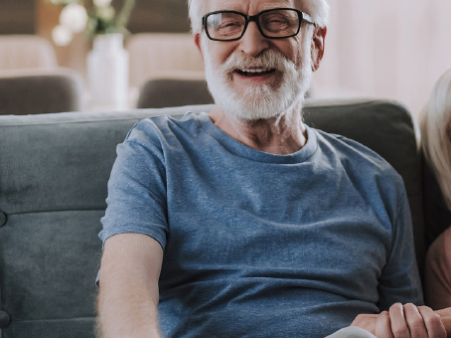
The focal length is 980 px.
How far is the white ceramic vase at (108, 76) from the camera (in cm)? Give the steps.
Endpoints: (106, 33), (110, 110)
Physical span ≈ 24.3 cm
Span in the image = √((110 - 106)² + (110 - 33)²) = 77 px
Depth = focal length × physical span / span in the image = 980 × 24.3 / 77 = 309.3 cm
